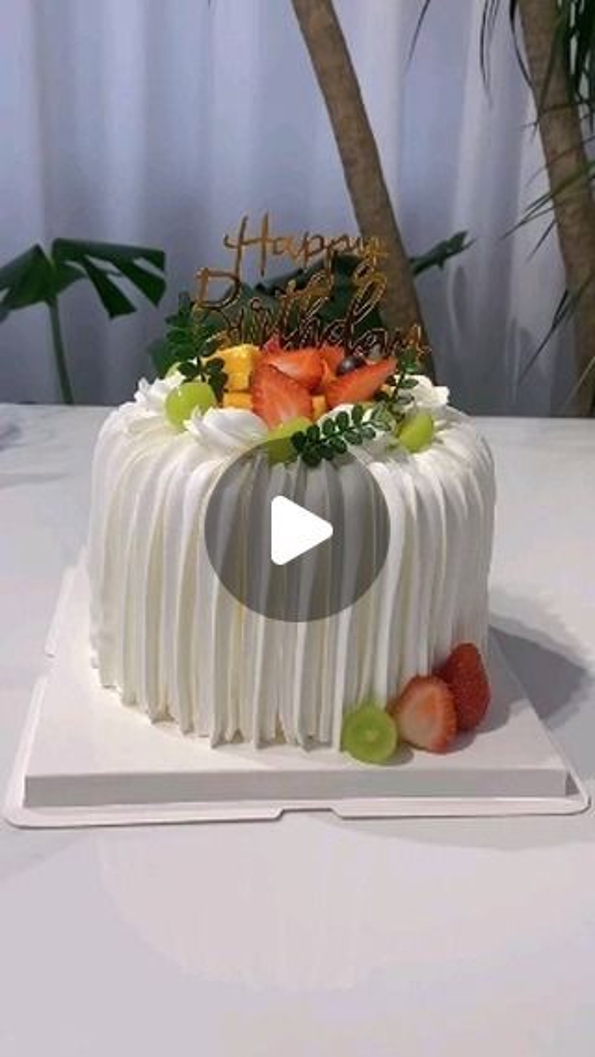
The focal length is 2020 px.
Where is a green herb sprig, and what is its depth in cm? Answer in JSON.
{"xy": [357, 417], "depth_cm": 90.4}
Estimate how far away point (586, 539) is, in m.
1.248
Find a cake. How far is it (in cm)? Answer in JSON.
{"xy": [244, 645], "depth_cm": 90.3}
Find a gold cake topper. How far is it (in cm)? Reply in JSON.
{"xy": [305, 296], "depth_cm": 97.4}
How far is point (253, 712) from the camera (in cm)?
91.1
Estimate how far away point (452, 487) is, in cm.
91.1
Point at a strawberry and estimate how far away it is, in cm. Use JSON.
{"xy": [467, 684], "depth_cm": 92.5}
